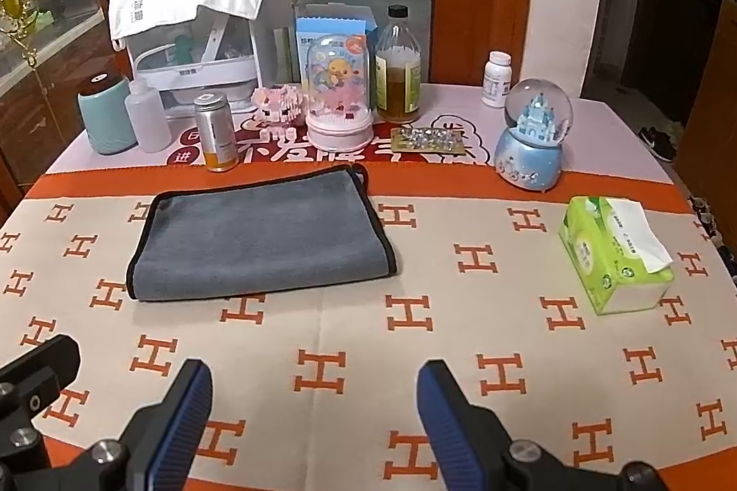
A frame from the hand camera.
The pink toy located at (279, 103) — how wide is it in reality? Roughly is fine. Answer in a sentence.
Side to side, the width of the pink toy located at (279, 103) is about 75 mm.
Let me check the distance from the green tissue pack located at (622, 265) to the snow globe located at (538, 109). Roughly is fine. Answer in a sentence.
The vector from the green tissue pack located at (622, 265) to the snow globe located at (538, 109) has a length of 240 mm.
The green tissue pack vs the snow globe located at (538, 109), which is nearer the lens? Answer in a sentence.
Of the green tissue pack and the snow globe located at (538, 109), the one in front from the camera's view is the green tissue pack.
